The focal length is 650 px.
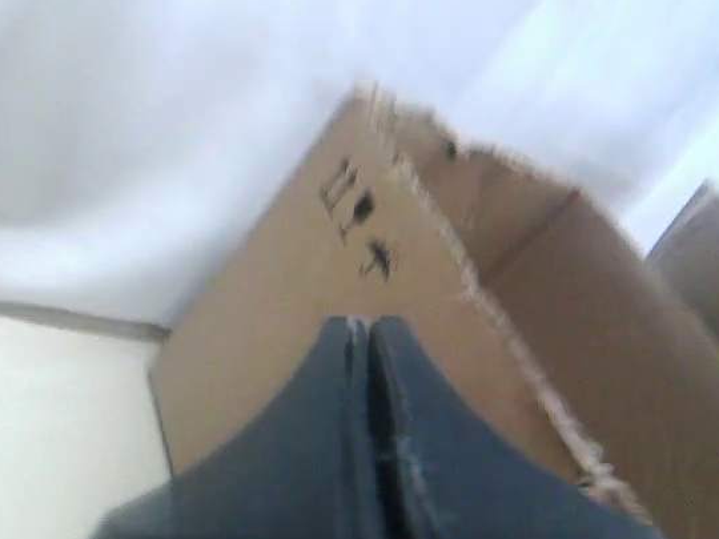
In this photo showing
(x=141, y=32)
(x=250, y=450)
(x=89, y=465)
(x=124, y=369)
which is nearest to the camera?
(x=250, y=450)

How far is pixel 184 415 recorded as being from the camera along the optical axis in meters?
0.327

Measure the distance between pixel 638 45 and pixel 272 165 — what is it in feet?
0.711

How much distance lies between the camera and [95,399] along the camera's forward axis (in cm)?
33.7

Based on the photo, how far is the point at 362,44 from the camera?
0.280 m

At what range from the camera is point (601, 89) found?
378 mm

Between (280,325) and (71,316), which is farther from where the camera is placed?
(71,316)

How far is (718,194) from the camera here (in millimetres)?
359

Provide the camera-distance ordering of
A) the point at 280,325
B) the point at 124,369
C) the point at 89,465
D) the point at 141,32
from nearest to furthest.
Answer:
the point at 141,32 → the point at 280,325 → the point at 89,465 → the point at 124,369

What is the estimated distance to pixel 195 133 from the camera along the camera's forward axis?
284mm

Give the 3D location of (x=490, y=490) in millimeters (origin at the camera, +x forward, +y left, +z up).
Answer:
(66, -13, -22)

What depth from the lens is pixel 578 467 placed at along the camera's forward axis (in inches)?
6.99

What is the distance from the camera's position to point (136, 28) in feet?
0.767

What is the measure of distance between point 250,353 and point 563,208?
217 millimetres

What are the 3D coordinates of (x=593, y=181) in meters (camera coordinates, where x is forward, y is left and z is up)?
(0.454, -0.164, 0.062)

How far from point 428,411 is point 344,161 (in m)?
0.176

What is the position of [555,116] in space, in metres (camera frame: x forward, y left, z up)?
(0.379, -0.116, 0.090)

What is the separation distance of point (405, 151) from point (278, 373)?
115mm

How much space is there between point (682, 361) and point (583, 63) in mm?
169

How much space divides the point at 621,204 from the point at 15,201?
0.403 meters

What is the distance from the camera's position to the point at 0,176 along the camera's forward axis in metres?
0.268

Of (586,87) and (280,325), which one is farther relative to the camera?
(586,87)

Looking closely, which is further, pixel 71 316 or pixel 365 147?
pixel 71 316
